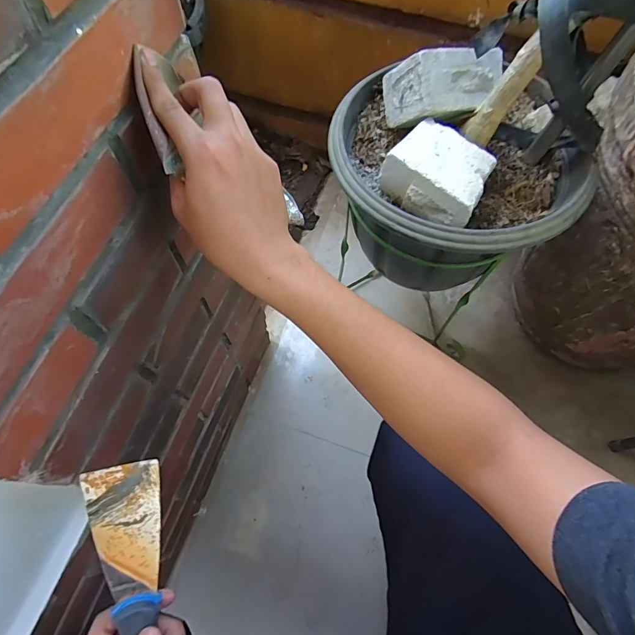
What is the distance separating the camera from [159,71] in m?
0.29

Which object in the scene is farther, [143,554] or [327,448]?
[327,448]

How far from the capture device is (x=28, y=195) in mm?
236

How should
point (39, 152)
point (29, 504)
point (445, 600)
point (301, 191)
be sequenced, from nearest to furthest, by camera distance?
point (39, 152), point (29, 504), point (445, 600), point (301, 191)

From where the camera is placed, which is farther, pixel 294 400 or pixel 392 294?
pixel 392 294

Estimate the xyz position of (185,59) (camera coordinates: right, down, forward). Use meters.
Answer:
(-0.114, -0.224, 0.341)

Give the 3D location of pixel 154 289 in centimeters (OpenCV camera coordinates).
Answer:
(-16.5, -2.9, 39.8)

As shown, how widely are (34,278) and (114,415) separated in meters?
0.19

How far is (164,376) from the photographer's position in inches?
18.84

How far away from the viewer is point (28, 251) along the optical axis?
250 millimetres

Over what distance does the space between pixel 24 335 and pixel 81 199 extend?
0.335 ft

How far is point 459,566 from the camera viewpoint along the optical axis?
1.381 ft

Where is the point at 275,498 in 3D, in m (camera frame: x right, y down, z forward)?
(-0.086, 0.374, 0.802)

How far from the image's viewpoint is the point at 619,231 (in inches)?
23.09

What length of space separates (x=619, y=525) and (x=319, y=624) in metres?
0.68

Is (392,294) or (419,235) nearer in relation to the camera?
(419,235)

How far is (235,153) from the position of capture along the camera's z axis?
283 mm

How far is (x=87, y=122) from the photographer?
261 mm

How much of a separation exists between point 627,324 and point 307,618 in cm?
78.0

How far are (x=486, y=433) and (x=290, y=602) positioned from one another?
642mm

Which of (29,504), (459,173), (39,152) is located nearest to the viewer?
(39,152)

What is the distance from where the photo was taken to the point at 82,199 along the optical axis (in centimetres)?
27.8

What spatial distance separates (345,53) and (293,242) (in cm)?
87.6
